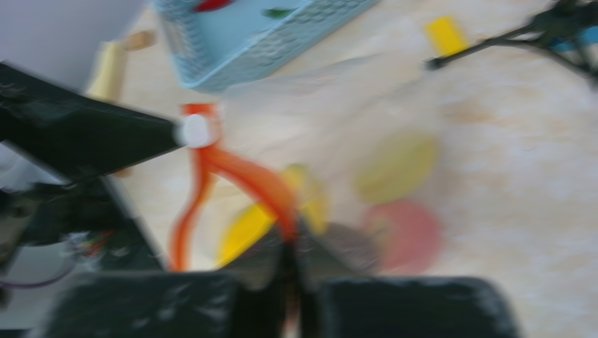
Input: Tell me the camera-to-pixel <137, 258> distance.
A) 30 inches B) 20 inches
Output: B
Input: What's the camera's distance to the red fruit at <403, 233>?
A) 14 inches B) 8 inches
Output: A
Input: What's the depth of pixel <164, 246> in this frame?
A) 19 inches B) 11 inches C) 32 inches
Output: A
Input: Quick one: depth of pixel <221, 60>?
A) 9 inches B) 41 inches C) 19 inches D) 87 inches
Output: C
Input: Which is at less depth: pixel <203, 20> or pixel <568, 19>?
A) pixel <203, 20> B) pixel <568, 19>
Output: B
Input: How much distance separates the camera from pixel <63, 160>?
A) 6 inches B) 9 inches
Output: A
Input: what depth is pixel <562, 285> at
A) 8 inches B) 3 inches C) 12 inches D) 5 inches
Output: C
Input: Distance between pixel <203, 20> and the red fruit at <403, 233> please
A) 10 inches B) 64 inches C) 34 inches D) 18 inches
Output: D
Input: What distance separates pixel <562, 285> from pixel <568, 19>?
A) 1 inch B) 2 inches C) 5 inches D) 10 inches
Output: D
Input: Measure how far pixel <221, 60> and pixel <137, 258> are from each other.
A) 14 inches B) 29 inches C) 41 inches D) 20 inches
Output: A
